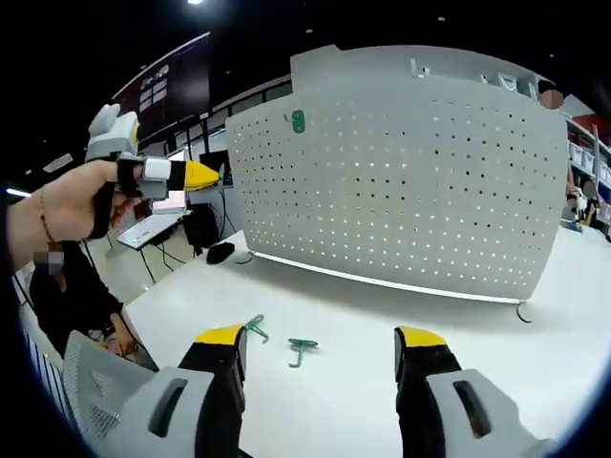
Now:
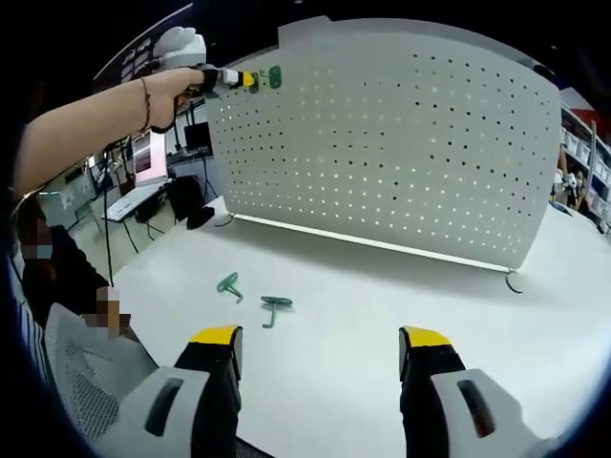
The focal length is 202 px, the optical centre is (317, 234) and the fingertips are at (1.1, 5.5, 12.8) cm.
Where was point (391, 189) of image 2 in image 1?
[411, 235]
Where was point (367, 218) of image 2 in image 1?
[387, 262]
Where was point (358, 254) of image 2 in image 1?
[378, 295]
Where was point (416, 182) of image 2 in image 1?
[434, 228]
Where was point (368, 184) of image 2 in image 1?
[387, 230]
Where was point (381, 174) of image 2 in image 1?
[400, 220]
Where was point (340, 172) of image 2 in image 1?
[361, 218]
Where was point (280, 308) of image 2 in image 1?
[306, 349]
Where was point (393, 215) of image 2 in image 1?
[412, 259]
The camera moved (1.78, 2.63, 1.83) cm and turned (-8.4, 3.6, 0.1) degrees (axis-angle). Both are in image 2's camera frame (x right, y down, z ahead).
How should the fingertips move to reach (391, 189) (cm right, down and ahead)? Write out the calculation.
Match in image 1: (411, 235)
Lens distortion: too large to triangulate
Estimated depth ≈ 30.3 cm
Right of the camera ≈ 11.9 cm
Down from the camera ≈ -7.2 cm
Offset = (right, down, depth) − fingertips = (11.9, -7.2, 30.3) − (1.1, 5.5, 12.8) = (10.8, -12.7, 17.5) cm
Between the fingers? no
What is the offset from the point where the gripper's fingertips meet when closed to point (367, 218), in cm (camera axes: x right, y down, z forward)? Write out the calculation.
Match in image 1: (387, 262)
Lens distortion: too large to triangulate
Estimated depth ≈ 35.2 cm
Right of the camera = (x − centre x) × depth ÷ focal length = (367 − 317) × 35.2 ÷ 202 = 8.7 cm
Down from the camera = (y − centre y) × depth ÷ focal length = (218 − 234) × 35.2 ÷ 202 = -2.8 cm
Offset = (right, down, depth) − fingertips = (8.7, -2.8, 35.2) − (1.1, 5.5, 12.8) = (7.6, -8.3, 22.4) cm
Between the fingers? no
